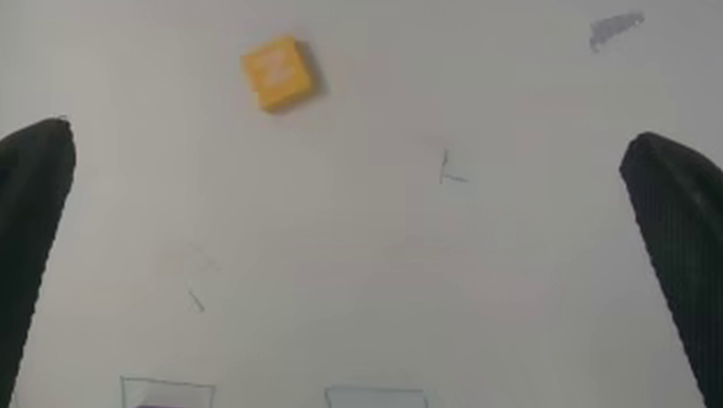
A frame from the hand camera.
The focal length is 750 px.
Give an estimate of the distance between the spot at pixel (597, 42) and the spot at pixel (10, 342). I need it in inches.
They're about 13.3 inches apart.
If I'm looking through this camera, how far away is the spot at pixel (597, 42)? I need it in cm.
37.9 centimeters, roughly.
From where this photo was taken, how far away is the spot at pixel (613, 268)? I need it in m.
0.373 meters.
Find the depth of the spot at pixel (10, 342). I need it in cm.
The camera is 9.9 centimeters from the spot at pixel (10, 342).
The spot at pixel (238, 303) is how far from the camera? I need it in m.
0.389 meters from the camera.
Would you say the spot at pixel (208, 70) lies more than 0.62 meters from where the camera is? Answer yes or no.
No.
